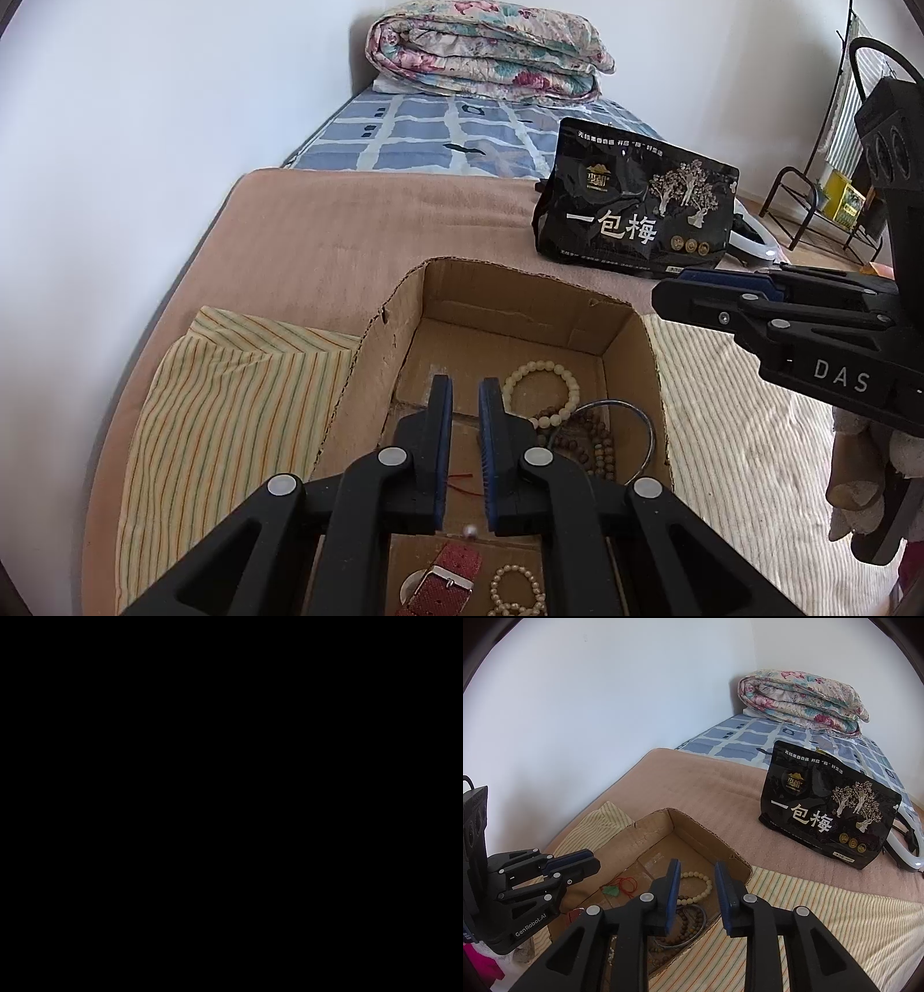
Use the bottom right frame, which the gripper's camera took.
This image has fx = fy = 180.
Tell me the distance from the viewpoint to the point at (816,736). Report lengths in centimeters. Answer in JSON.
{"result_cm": 64}
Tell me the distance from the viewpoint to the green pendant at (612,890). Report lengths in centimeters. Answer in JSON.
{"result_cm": 24}
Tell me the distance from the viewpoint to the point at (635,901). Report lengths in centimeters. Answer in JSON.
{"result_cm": 7}
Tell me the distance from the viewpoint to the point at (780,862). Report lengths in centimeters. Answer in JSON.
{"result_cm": 25}
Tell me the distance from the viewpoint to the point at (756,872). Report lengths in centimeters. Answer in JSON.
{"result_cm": 24}
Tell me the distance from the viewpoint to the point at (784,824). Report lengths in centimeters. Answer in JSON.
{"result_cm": 27}
